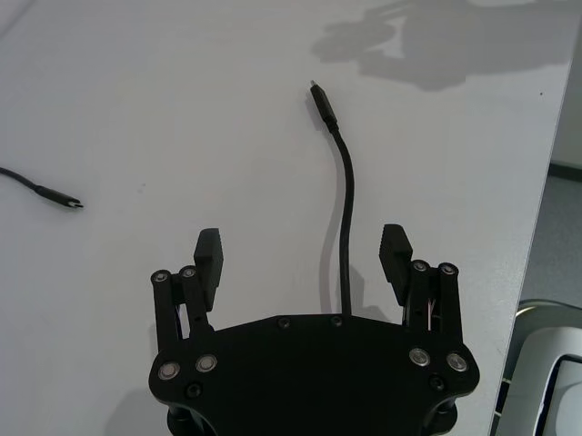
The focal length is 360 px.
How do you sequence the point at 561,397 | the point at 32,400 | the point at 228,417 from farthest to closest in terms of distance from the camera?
the point at 561,397 > the point at 32,400 > the point at 228,417

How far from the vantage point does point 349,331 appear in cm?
11.4

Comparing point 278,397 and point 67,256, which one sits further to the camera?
point 67,256

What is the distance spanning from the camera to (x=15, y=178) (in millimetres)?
303

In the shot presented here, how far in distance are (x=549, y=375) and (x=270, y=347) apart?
63.1cm

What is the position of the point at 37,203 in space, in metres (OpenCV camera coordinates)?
(-0.210, -0.013, 0.295)

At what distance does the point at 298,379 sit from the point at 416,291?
0.217ft

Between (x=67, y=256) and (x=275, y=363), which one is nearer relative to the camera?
(x=275, y=363)

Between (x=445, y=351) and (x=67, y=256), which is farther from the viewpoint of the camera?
(x=67, y=256)

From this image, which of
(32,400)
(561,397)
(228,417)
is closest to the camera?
(228,417)

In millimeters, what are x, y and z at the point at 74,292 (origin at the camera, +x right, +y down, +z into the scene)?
(-153, 51, 251)

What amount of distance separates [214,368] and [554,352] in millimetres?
662

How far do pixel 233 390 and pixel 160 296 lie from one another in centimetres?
6.0

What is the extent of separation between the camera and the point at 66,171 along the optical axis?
0.305 meters

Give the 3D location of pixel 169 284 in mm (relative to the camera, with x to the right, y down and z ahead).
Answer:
(-50, 27, 148)

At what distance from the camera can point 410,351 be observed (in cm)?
10.7

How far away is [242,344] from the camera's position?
0.364ft

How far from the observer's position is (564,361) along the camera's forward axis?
1.804 ft

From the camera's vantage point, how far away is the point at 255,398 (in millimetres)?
97

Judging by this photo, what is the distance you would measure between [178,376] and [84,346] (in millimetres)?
165

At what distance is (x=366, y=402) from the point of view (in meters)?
0.095

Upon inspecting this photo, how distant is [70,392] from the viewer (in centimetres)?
21.6

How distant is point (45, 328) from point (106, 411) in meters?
0.076
